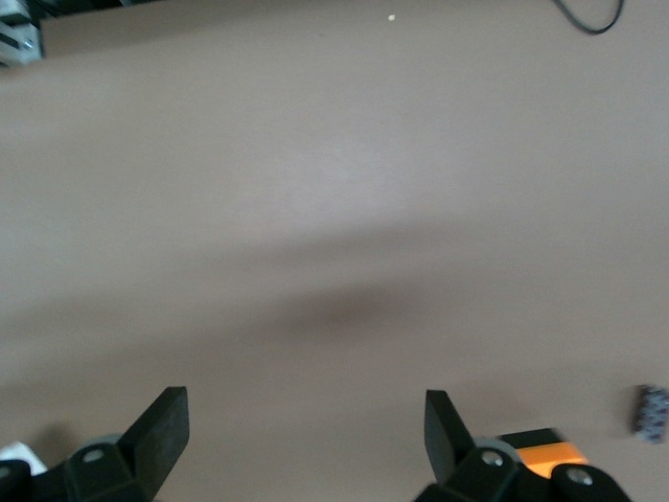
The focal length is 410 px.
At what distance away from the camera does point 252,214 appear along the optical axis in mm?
482

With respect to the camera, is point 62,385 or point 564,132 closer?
point 564,132

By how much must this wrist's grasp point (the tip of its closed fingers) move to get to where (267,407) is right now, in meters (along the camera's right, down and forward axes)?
(-0.078, 0.137, 0.348)

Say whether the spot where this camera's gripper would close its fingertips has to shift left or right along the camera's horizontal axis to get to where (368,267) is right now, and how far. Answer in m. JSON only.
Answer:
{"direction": "right", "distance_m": 0.048}

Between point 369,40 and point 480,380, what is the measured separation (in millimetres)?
426

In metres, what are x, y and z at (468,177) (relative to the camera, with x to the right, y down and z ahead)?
(0.154, -0.088, 0.471)

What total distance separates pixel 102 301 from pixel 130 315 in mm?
38

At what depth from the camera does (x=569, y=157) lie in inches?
18.33

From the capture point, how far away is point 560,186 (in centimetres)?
47.0

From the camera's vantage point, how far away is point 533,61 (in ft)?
1.49

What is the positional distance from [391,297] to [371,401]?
0.444 ft

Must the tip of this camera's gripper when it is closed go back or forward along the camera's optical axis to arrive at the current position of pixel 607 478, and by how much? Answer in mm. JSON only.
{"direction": "back", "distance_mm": 68}

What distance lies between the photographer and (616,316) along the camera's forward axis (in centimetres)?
48.7

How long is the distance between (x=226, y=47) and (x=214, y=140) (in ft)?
0.35

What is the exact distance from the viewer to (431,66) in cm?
45.7

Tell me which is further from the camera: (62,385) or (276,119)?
(62,385)

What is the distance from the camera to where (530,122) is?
462 mm

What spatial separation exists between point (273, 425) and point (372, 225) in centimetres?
28.3

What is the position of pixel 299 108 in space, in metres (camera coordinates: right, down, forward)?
(-0.043, -0.167, 0.466)

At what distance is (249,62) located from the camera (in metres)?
0.46

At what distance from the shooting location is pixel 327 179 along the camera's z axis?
1.559 feet

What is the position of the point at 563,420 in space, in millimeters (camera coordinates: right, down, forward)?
(286, 212, 505)

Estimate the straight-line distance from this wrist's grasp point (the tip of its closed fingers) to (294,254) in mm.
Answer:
331

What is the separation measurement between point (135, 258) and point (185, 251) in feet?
0.21

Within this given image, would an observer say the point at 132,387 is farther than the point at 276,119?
Yes
